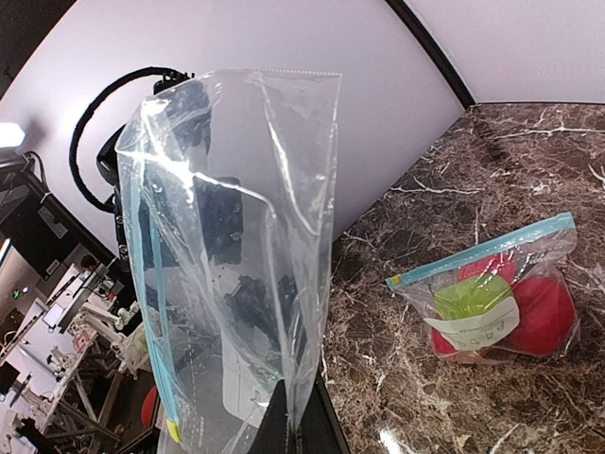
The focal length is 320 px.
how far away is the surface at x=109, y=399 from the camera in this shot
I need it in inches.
121.7 in

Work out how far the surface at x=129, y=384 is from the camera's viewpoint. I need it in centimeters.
349.2 cm

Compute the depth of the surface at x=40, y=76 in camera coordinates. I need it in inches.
23.1 in

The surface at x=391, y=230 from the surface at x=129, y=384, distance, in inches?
164.9 in

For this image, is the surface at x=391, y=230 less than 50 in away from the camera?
yes

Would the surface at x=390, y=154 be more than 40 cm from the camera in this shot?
yes

